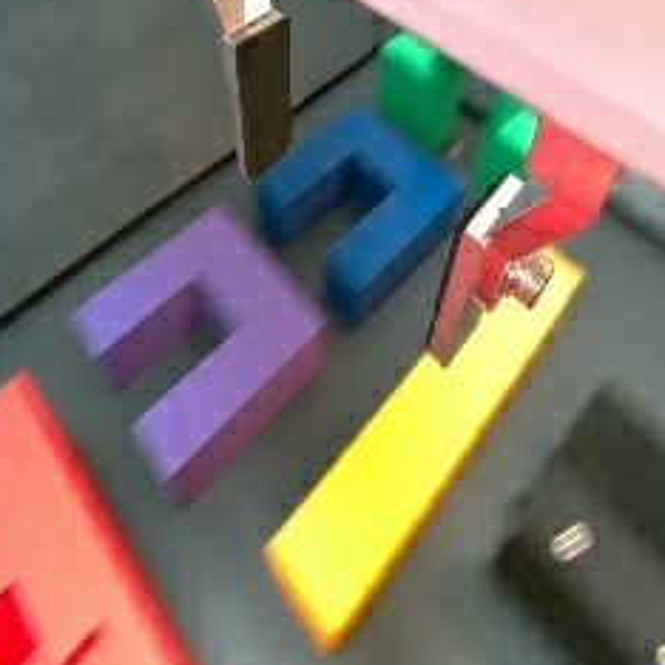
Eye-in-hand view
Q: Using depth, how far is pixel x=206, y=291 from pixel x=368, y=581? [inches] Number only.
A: 5.9
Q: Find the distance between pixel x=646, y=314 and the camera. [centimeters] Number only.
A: 29.3
